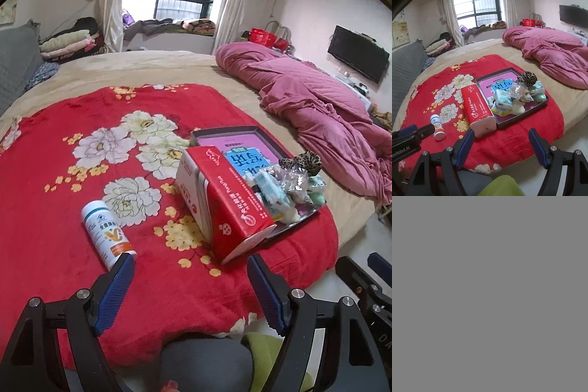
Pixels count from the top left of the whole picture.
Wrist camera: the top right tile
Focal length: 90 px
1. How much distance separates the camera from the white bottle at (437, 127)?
278 millimetres
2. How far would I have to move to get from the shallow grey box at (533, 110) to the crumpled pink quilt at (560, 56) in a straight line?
402 millimetres
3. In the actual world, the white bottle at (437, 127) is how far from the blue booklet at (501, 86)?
339 millimetres
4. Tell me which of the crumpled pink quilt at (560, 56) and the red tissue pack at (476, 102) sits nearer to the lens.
the red tissue pack
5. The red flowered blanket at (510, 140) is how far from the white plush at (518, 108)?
108 millimetres
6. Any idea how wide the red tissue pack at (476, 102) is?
70 millimetres
